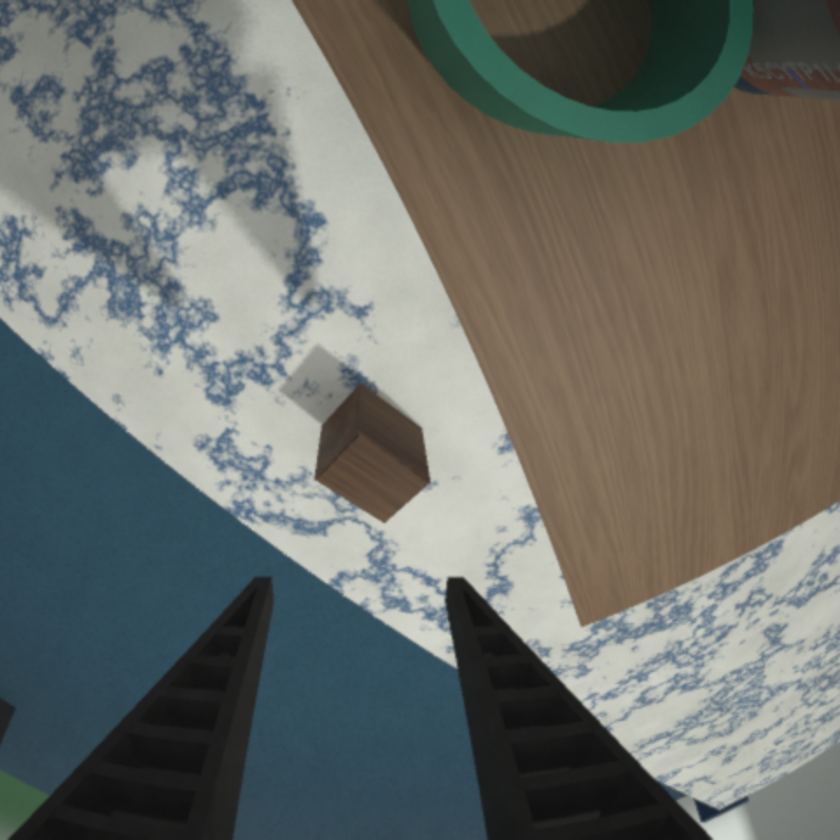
1. Approach-axis distance from fingertips to the block at (371, 455), please. Give it in inches. No need to be exact.
2 inches
2. Approach-axis distance from fingertips to the point at (601, 590), please. Give it in inches. No need to be exact.
5 inches
3. Approach-axis distance from fingertips to the point at (616, 524), please. Give it in inches. No need to be exact.
4 inches
4. Does the extended centerline of the gripper come within 2 inches of the point at (636, 128)?
No
